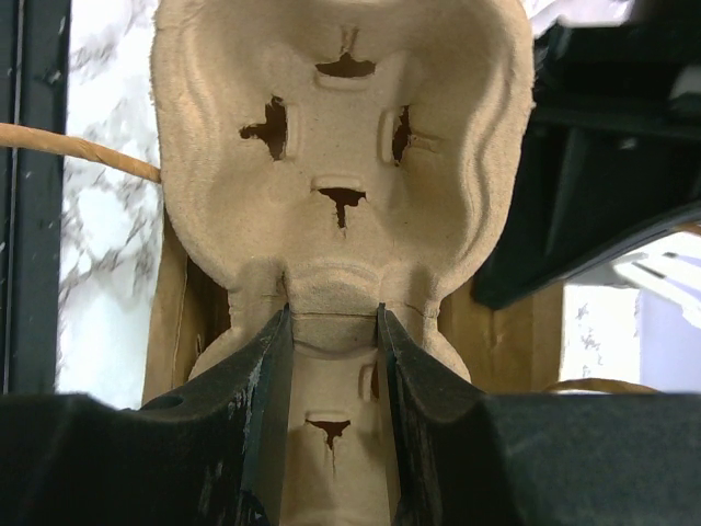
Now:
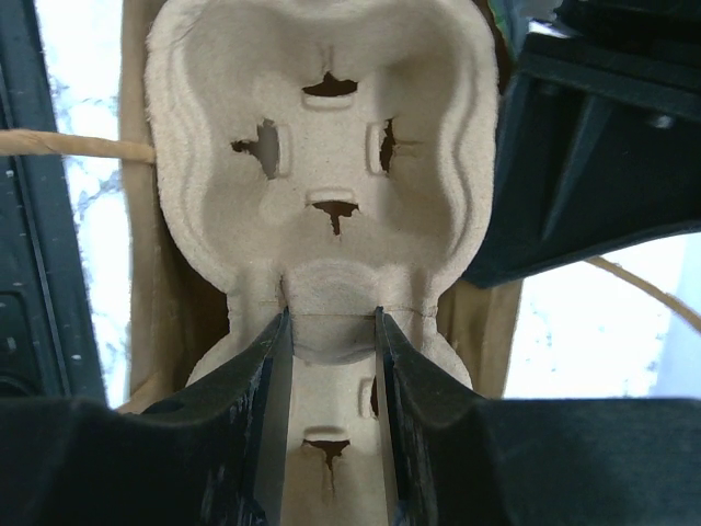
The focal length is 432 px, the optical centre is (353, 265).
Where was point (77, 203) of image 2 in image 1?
[65, 280]
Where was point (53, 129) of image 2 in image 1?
[57, 208]
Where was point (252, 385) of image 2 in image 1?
on the gripper
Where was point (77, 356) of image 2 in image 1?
hidden
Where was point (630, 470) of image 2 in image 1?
on the gripper
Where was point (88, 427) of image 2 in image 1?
on the gripper
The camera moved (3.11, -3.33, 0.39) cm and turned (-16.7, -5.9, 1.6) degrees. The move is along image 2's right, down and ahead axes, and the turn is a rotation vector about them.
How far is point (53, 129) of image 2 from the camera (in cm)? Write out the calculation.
In image 1: (57, 208)
Lens distortion: small
Corrected for the turn = (57, 208) rotated by (16.7, 5.9, -1.6) degrees = (95, 87)
Shift in x = 95 - 53 = 42 px
Pixels from centre = 95 - 353 = -258 px
Depth = (focal length * move right - pixels from centre * move ahead) / shift = (432 * 3.11 - (-258) * 0.39) / 42 = (1343.52 - (-100.62)) / 42 = 1444.14 / 42 = 34.4 cm
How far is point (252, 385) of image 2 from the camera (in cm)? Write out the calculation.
In image 1: it moves with the camera, so can't triangulate
Estimated depth: about 8.6 cm
